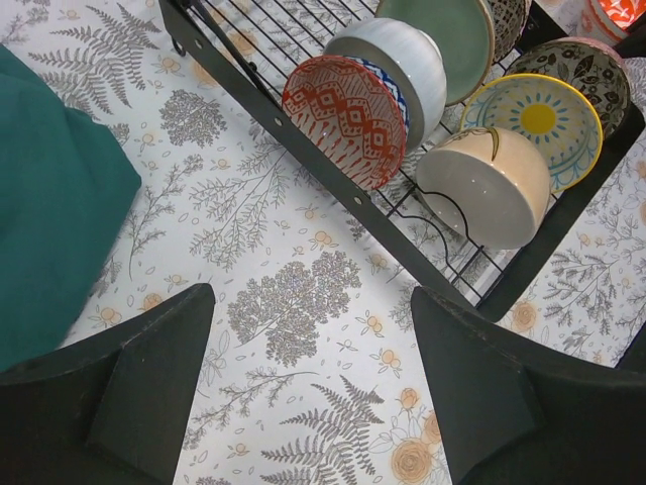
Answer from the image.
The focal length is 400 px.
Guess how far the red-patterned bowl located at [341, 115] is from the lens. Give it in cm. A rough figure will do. approximately 32 cm
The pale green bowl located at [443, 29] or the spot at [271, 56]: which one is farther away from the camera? the spot at [271, 56]
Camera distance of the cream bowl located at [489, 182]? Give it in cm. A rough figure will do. approximately 31 cm
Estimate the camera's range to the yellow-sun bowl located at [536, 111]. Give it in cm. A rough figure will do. approximately 38 cm
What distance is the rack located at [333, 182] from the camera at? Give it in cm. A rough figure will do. approximately 35 cm
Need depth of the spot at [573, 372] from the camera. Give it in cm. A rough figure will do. approximately 7 cm
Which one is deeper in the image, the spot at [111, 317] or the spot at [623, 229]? the spot at [623, 229]
